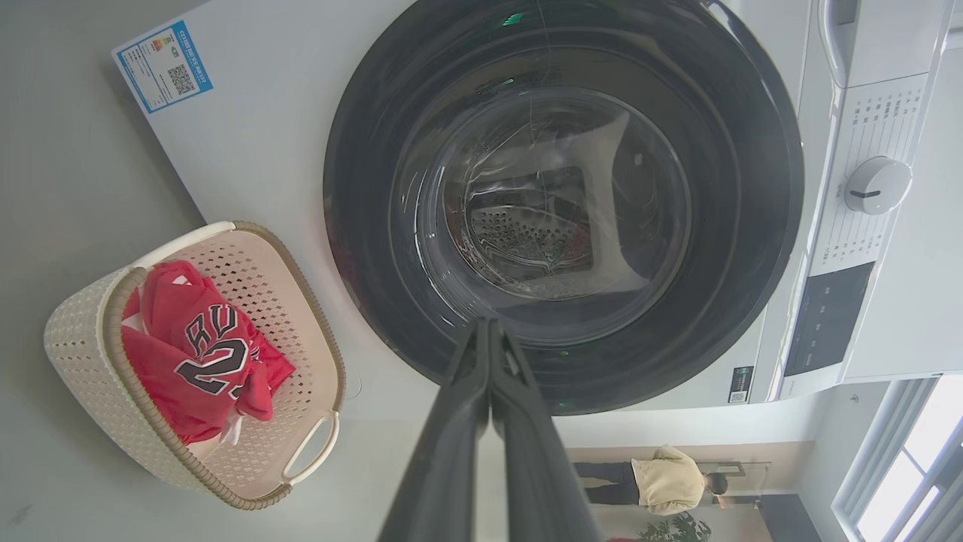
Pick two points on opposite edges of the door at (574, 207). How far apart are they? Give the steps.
True size ≈ 44.0 cm
Edge pixels: (324, 207), (801, 207)
Size in the image = 801 - 324 = 477 px
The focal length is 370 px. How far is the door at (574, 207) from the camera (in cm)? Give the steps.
Depth = focal length · true size / size in the image = 370 · 44.0 / 477 = 34.1 cm
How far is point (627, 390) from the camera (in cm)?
41.7
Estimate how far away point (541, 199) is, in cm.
39.3
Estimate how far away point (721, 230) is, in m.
0.35
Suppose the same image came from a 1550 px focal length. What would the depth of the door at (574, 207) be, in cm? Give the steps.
Depth = focal length · true size / size in the image = 1550 · 44.0 / 477 = 143.0 cm
